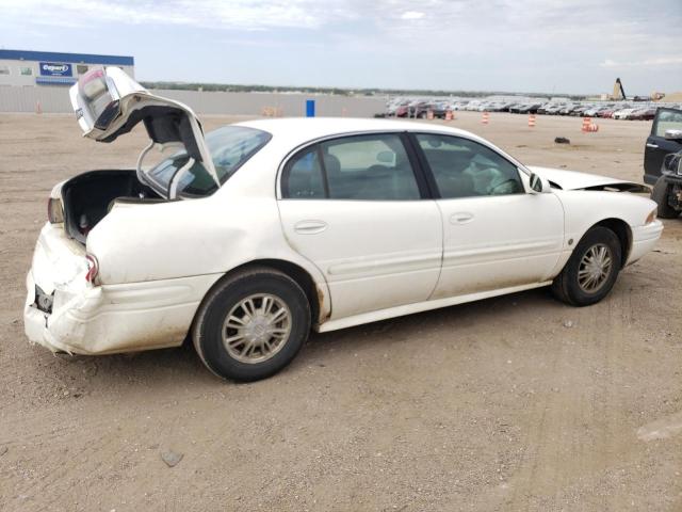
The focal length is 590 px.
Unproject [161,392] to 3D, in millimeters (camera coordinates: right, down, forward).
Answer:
(-1062, 804, 3461)

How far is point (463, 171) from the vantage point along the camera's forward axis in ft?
13.7

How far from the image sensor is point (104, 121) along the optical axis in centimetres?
313

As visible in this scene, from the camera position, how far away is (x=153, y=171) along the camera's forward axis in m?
4.10

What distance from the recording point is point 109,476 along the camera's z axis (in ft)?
8.94

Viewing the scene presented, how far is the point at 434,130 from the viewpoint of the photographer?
13.6 ft

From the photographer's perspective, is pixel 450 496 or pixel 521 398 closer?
pixel 450 496

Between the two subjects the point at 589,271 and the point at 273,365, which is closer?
the point at 273,365

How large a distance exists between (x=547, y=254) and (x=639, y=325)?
949mm

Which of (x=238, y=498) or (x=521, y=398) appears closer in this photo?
(x=238, y=498)

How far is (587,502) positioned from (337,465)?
115cm

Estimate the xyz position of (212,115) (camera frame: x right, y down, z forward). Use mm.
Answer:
(-9052, -9878, 41250)

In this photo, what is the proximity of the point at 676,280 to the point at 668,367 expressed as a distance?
2.14 m

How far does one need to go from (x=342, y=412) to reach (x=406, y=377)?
589 mm

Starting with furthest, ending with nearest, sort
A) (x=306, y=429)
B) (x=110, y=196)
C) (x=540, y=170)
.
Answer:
(x=540, y=170) > (x=110, y=196) > (x=306, y=429)

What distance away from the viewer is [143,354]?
3.89 m

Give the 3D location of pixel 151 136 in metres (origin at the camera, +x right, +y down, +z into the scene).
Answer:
(-1.26, -0.80, 3.90)

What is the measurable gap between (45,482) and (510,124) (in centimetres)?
4164

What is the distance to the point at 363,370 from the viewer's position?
3.78m

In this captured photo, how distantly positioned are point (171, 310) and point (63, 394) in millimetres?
873

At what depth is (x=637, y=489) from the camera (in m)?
2.72

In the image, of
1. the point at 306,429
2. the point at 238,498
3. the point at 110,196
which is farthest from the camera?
the point at 110,196

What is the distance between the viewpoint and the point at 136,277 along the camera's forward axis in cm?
304
